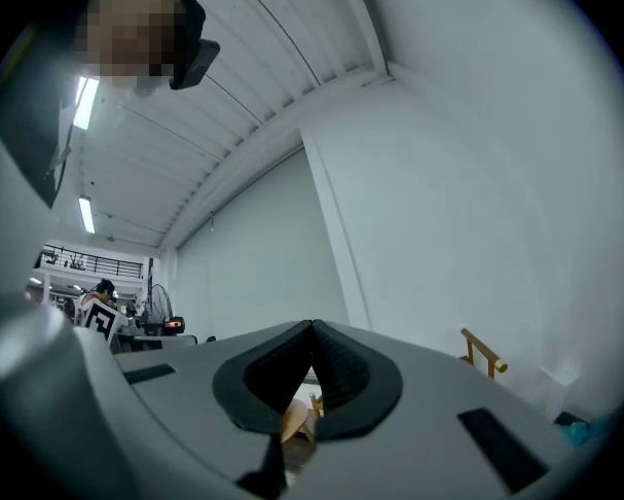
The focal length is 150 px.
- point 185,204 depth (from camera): 2.12 metres.
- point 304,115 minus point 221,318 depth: -0.42 metres.
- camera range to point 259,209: 1.53 metres.
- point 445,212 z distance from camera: 0.61 metres.
